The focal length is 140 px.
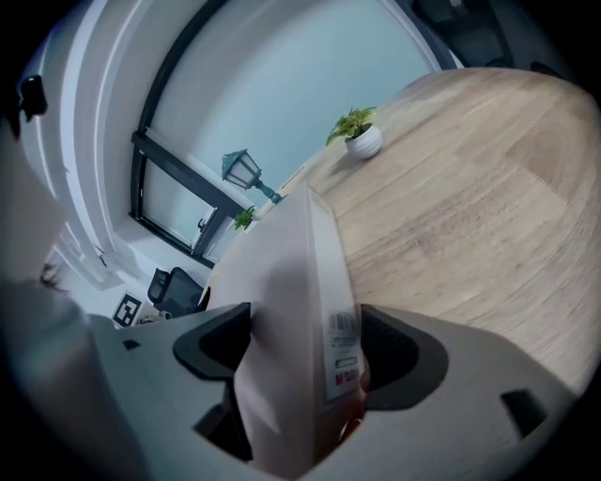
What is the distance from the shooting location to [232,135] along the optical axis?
2.223ft

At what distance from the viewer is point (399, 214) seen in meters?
0.12

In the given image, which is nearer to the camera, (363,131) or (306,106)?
(363,131)

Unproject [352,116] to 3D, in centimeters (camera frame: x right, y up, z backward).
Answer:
(7.9, 18.4, -17.1)

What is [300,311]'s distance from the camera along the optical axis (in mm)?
72

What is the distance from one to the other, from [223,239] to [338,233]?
131.8cm

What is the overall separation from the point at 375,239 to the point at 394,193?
0.06 m

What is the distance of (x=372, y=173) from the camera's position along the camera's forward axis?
0.592 ft

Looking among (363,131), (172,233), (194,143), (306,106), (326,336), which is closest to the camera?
(326,336)

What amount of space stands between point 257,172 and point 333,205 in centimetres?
17.8

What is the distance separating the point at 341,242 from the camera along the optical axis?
0.511 ft

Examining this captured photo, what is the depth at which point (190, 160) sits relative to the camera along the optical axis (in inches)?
29.52

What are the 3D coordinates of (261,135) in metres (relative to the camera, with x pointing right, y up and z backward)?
(-0.225, 0.568, -0.687)

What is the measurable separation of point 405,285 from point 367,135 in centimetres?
20.3

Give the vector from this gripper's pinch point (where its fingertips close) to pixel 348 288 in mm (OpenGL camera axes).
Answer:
(48, 8, -8)

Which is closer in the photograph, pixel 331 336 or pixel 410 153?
pixel 331 336

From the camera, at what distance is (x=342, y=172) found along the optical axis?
248 millimetres

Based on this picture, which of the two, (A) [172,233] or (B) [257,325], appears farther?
(A) [172,233]

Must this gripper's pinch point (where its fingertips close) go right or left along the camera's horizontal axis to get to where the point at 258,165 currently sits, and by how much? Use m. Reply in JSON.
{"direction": "left", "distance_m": 0.260}

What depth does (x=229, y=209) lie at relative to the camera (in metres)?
0.93

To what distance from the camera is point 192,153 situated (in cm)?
72.5

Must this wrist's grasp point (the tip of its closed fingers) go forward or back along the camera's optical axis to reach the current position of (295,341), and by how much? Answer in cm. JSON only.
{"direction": "back", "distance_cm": 4.4}

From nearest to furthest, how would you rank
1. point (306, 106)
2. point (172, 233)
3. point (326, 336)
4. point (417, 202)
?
point (326, 336), point (417, 202), point (306, 106), point (172, 233)

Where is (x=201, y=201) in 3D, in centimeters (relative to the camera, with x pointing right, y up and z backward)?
(-79.6, 27.6, -97.5)

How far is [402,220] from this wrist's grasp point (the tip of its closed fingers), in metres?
0.12

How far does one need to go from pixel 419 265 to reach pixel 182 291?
1576 mm

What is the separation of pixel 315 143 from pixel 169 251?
1688mm
